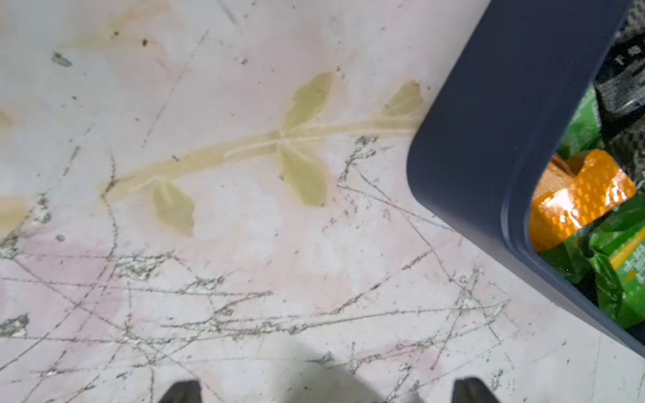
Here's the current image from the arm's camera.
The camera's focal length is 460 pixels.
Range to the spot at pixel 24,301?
14.5 cm.
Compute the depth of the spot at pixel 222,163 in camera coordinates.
16.1 cm.
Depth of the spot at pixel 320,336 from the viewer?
20.7 cm.
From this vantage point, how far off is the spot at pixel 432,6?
18.2 cm.
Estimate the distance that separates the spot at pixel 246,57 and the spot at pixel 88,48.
4.8 cm.
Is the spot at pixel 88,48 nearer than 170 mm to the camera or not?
Yes.
